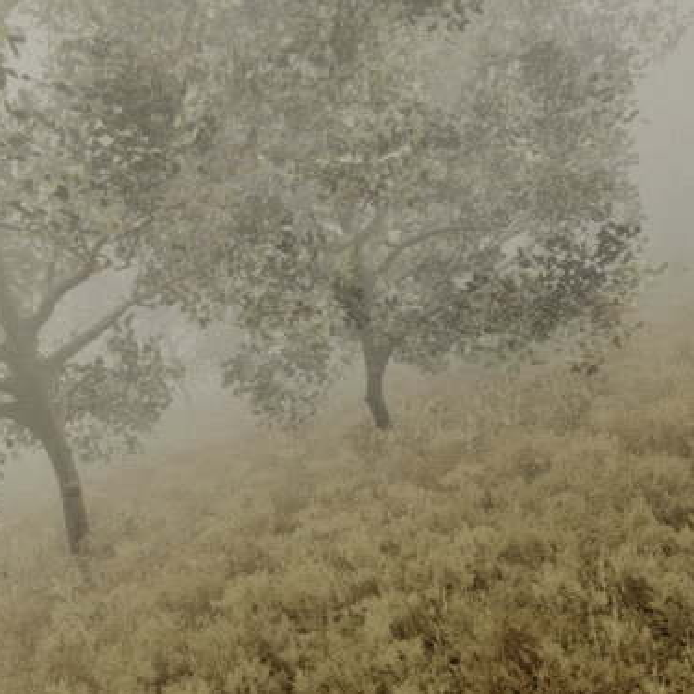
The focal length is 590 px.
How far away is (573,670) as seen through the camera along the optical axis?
3.79 m

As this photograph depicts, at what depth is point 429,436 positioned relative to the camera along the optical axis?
35.1 feet

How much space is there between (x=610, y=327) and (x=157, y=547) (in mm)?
7716

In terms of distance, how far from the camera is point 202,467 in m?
13.0

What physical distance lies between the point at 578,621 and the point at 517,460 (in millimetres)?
4328

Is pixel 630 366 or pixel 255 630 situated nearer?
pixel 255 630

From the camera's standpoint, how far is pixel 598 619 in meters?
4.58

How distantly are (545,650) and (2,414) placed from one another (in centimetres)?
835

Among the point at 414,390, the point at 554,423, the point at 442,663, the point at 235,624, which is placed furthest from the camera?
the point at 414,390

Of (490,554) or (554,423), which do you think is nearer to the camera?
(490,554)

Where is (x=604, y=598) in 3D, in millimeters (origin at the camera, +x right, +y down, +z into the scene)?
(1681, 1707, 4140)

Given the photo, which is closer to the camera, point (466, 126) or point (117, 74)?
point (117, 74)

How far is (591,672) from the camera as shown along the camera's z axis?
3.77 m

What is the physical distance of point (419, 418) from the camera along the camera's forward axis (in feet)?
40.2

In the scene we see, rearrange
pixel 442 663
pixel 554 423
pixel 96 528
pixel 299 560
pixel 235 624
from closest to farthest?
pixel 442 663 < pixel 235 624 < pixel 299 560 < pixel 96 528 < pixel 554 423

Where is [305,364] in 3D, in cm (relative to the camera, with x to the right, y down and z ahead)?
(-117, 52, 1539)

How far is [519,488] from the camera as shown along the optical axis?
7417 mm

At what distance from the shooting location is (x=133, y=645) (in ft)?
17.5

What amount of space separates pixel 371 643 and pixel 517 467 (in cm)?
465

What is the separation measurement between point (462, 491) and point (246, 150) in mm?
4959

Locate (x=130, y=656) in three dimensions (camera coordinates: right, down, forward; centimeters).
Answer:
(-200, 286, 499)

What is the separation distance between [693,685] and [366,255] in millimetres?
13554

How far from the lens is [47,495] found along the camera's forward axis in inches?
593
